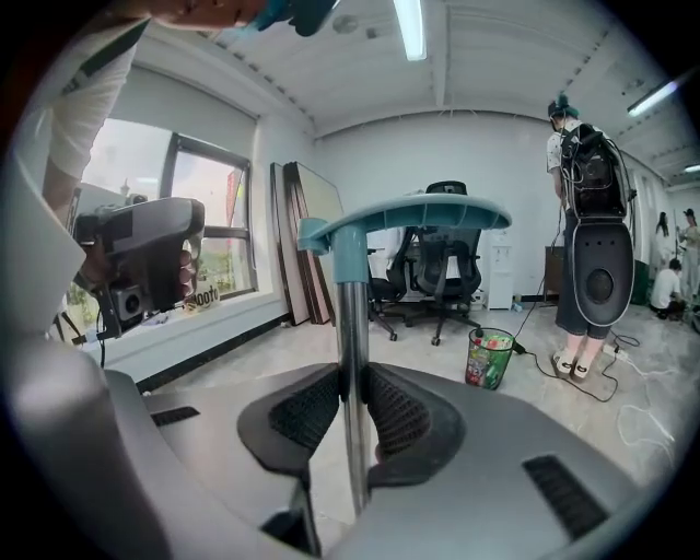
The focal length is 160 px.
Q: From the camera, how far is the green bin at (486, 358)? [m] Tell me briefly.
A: 0.64 metres or so.
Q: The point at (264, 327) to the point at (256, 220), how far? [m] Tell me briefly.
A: roughly 1.20 metres
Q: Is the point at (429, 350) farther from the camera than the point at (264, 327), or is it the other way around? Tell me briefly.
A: The point at (264, 327) is further away.
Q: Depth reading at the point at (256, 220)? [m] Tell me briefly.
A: Somewhere near 1.68 metres.
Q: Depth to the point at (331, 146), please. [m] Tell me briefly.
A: 2.35 metres.
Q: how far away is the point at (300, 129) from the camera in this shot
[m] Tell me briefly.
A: 2.03 metres or so.
